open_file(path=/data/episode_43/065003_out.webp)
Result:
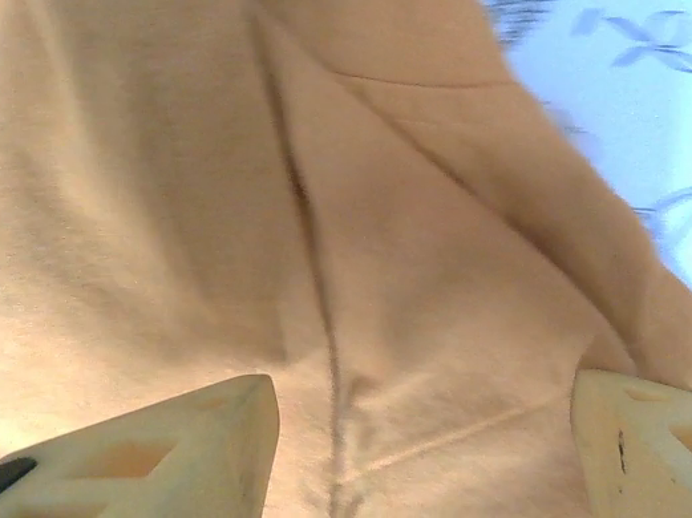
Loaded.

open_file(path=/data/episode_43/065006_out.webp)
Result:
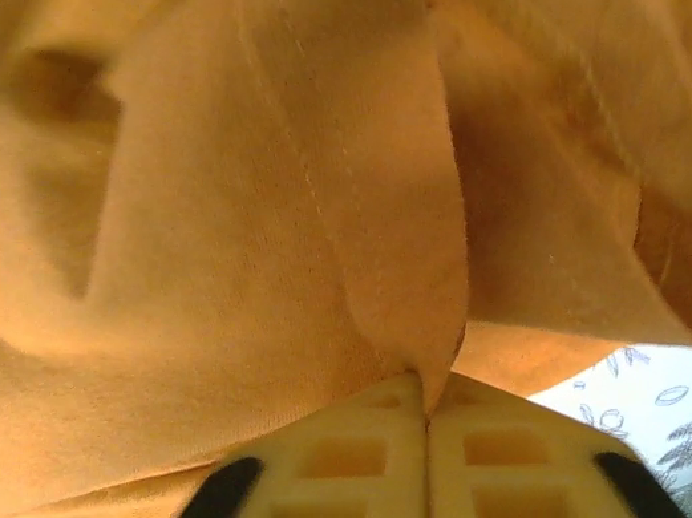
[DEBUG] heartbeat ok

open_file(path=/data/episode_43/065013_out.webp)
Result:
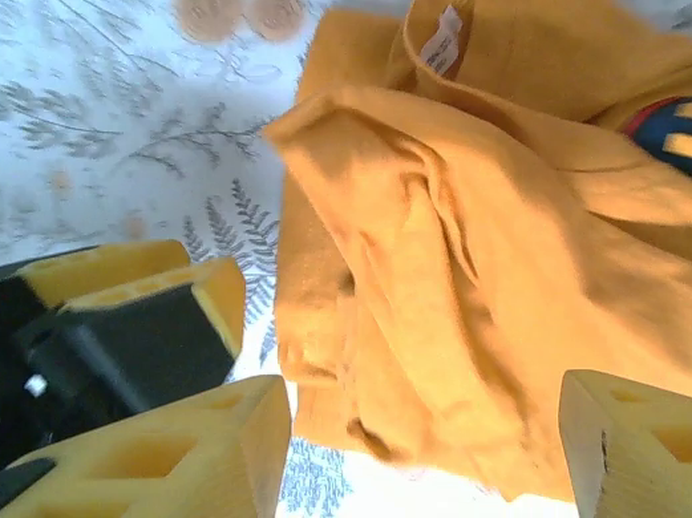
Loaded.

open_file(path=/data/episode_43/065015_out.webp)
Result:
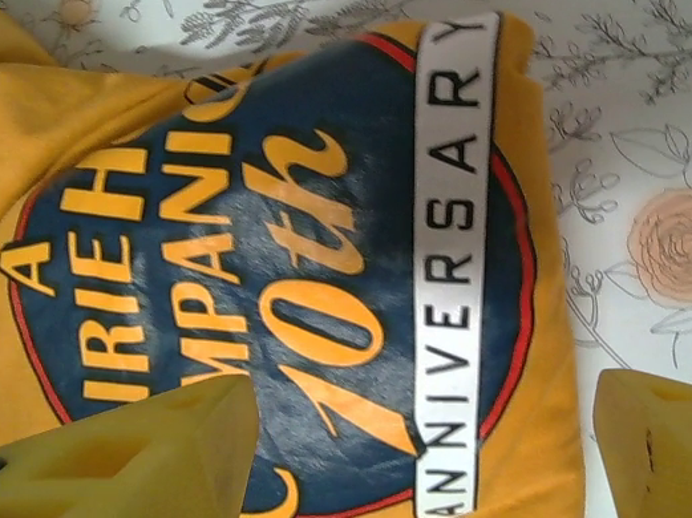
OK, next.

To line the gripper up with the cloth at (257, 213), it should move 4.3cm left and 1.1cm up.
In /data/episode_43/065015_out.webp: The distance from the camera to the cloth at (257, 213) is 13.6cm.
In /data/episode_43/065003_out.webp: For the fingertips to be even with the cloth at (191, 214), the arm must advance 2.5cm.
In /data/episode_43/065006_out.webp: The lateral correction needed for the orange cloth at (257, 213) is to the left.
